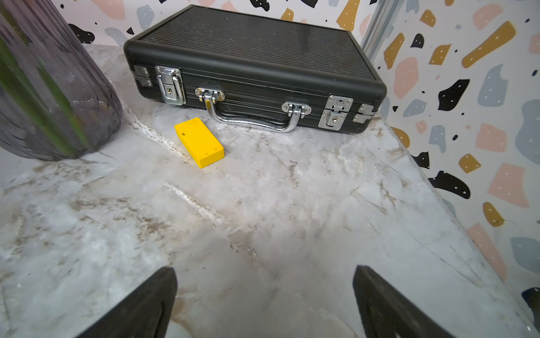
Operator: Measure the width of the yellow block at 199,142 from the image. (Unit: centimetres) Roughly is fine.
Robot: Probably around 3 centimetres.
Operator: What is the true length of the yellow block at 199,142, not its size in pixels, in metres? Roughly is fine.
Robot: around 0.06 metres
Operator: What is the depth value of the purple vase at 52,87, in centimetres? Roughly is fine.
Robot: Roughly 15 centimetres.
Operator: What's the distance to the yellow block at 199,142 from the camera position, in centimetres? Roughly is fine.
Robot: I'd say 20 centimetres.
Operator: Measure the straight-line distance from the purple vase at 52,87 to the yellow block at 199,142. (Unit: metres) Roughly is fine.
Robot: My estimate is 0.11 metres.
